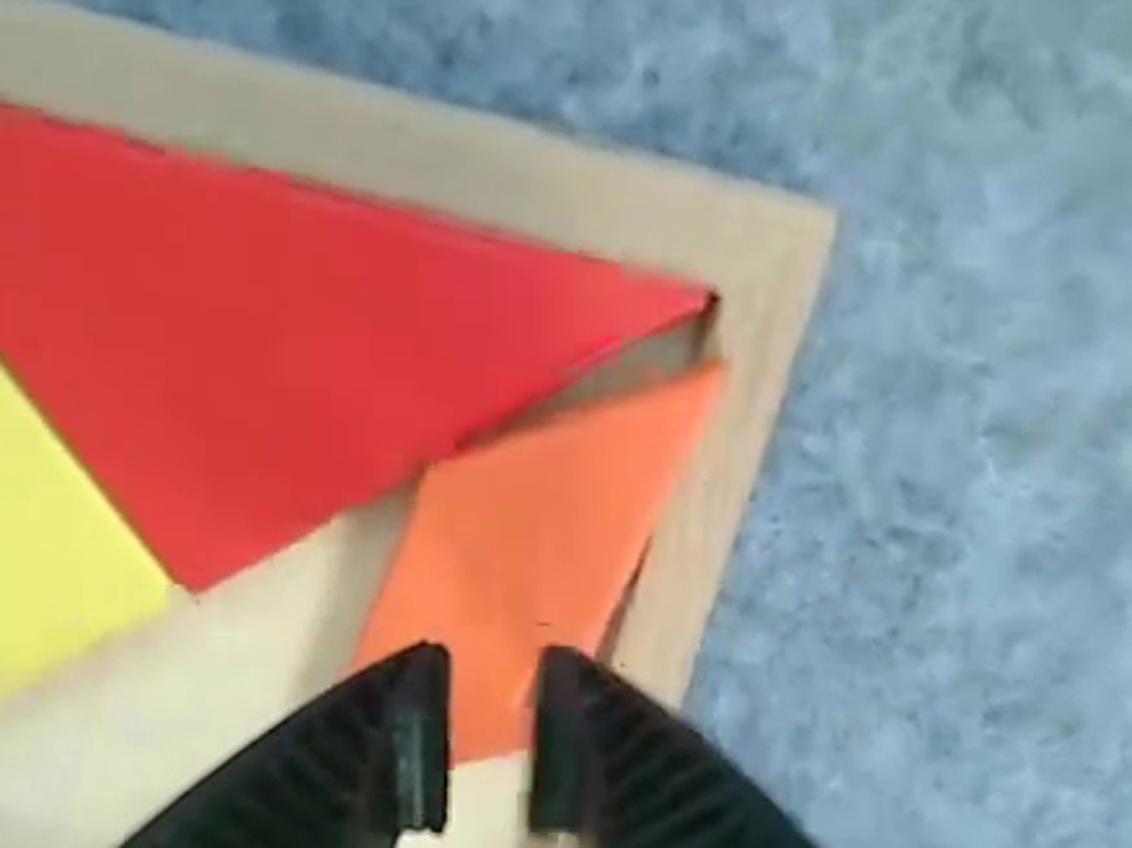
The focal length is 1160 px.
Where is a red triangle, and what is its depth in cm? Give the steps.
Pixel: (251, 350)
Edges: (145, 540), (242, 168)
Size in the image = √((242 - 145)² + (540 - 168)²) = 384 px
Real size ≈ 4.4 cm
Depth = focal length · real size / size in the image = 1160 · 4.4 / 384 = 13.3 cm
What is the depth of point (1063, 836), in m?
0.16
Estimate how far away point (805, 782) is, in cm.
15.5
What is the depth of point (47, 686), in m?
0.15
